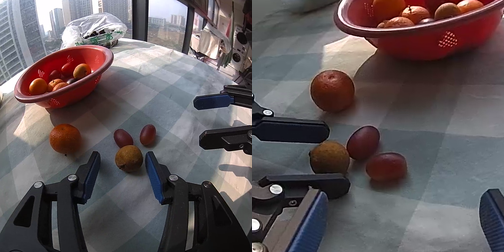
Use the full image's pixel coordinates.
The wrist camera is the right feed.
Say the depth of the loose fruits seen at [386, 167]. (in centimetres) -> 17.4 cm.
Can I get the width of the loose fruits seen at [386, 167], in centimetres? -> 1.8 cm.
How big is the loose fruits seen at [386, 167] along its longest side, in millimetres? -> 26 mm.
